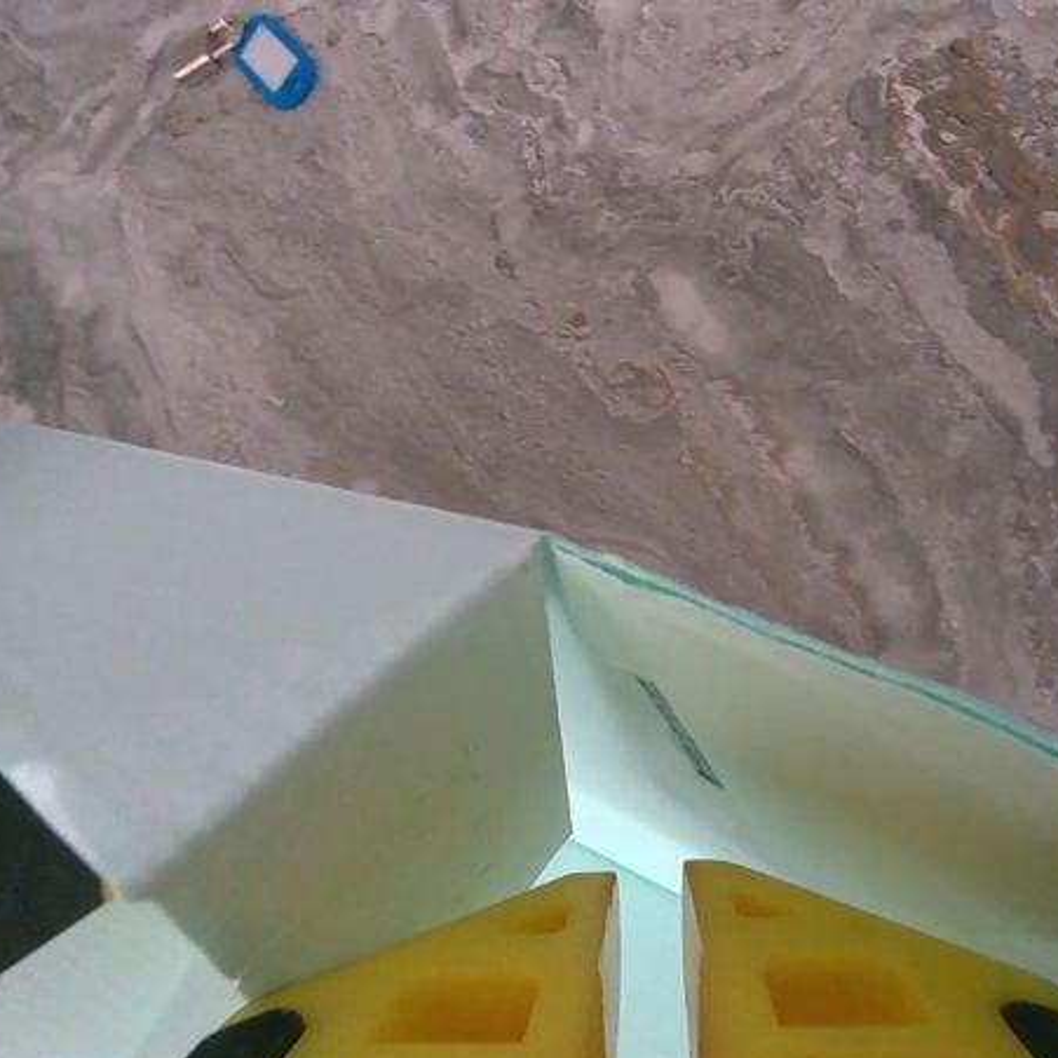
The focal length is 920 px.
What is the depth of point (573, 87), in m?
0.280
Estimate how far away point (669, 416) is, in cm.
24.9
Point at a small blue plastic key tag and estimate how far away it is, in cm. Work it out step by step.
Pixel: (270, 57)
Edges: (251, 83), (297, 42)
Size in pixels = √((297 − 251)² + (83 − 42)²) = 62 px
True size ≈ 2.2 cm
Distance = focal length × true size ÷ size in pixels = 920 × 2.2 ÷ 62 = 32.6 cm
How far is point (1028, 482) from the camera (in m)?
0.211
